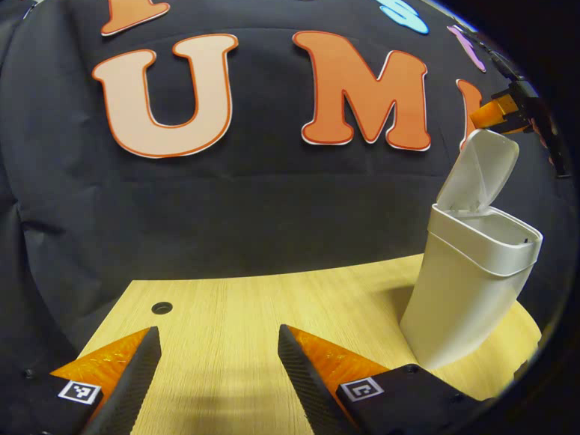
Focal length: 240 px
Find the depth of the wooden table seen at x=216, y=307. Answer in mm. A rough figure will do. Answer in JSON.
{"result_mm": 518}

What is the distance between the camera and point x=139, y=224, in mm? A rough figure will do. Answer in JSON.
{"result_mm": 490}

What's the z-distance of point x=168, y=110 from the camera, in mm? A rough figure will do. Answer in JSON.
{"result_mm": 402}

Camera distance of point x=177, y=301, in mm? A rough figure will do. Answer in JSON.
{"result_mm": 519}

